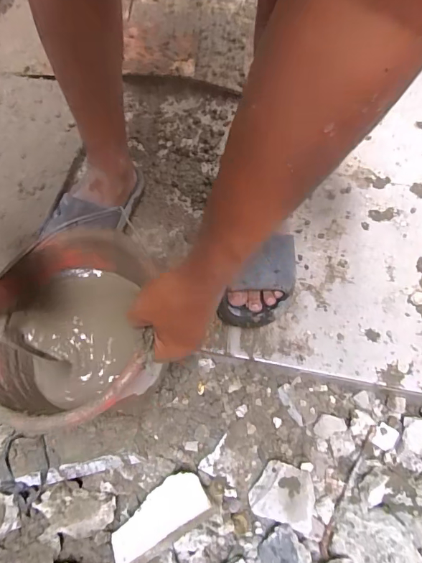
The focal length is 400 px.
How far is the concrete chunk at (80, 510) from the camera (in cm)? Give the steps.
Edges: (33, 506), (116, 506)
True size ≈ 11.9 cm
Size in the image = 116 − 33 = 83 px
Distance = focal length × true size ÷ size in the image = 400 × 11.9 ÷ 83 = 57.3 cm
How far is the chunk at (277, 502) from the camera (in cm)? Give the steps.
Edges: (249, 490), (312, 516)
True size ≈ 9.6 cm
Size in the image = √((312 − 249)² + (516 − 490)²) = 68 px
Distance = focal length × true size ÷ size in the image = 400 × 9.6 ÷ 68 = 56.5 cm
